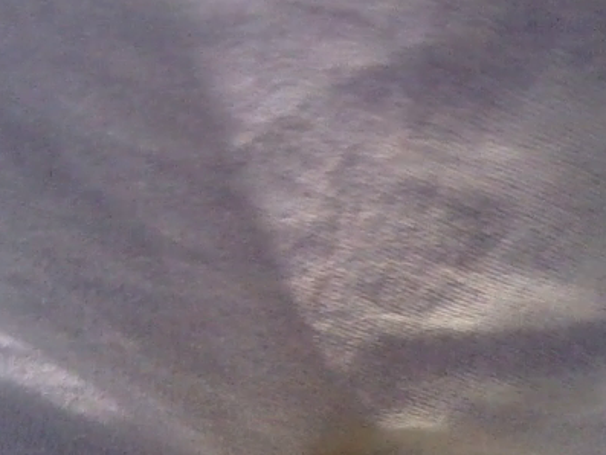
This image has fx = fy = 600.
**Question:** For this image, determine the depth of the point at 560,188.
**Answer:** 2.9 in

**Question:** Between the point at 144,35 and the point at 397,296, what's the distance?
**Answer:** 1.7 in

**Question:** If I'm looking through this camera, how far away is the point at 397,296?
**Answer:** 3.1 in

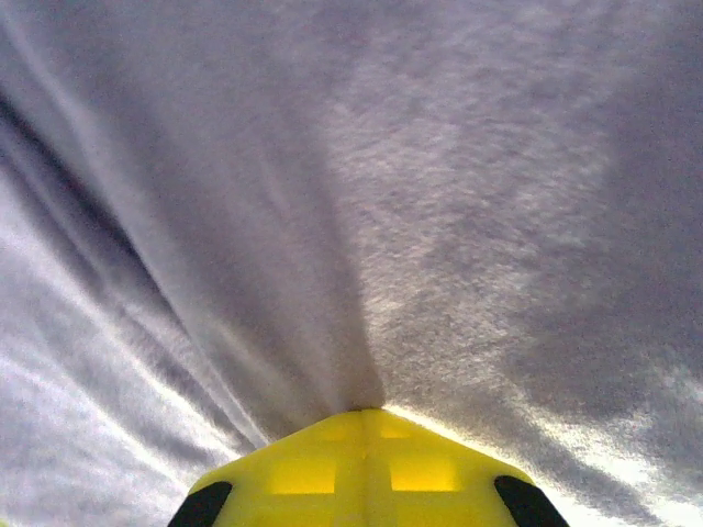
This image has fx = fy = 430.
**Question:** For this image, determine the depth of the point at 153,166.
**Answer:** 2.8 in

**Question:** Between the point at 80,270 and the point at 32,124, what's the distance?
**Answer:** 1.2 in

**Question:** If I'm looking through this camera, how far away is the point at 538,395?
**Answer:** 3.2 in

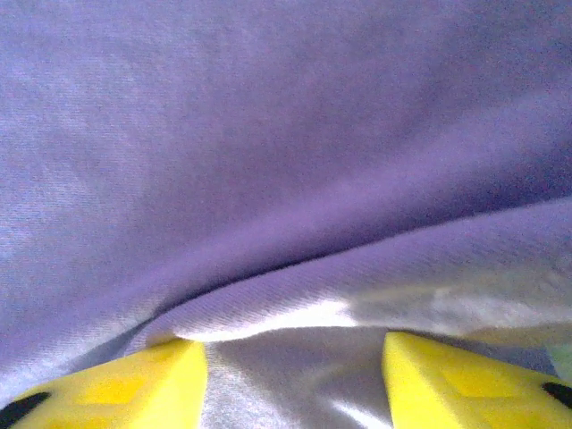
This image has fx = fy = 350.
**Question:** For this image, determine the depth of the point at 242,133.
**Answer:** 3.4 in

**Question:** Between the point at 8,214 and the point at 21,29, what's the distance?
**Answer:** 1.9 in

**Question:** If I'm looking through this camera, how far away is the point at 377,105?
**Answer:** 3.3 in

